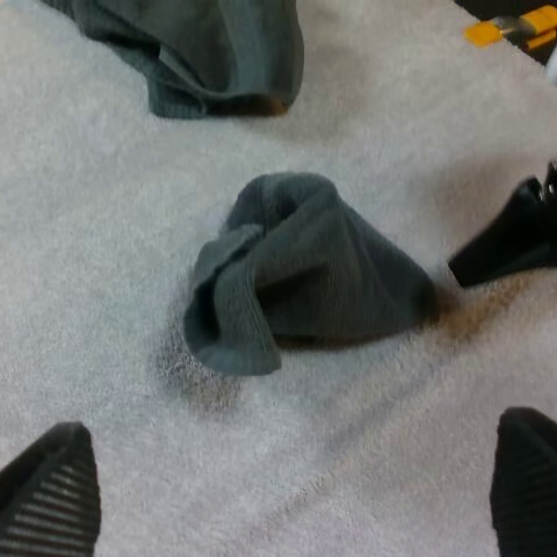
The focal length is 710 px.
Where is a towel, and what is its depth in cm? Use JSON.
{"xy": [296, 267], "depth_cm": 42.0}
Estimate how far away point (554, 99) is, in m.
0.657
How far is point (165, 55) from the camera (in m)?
0.561
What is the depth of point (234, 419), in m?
0.443
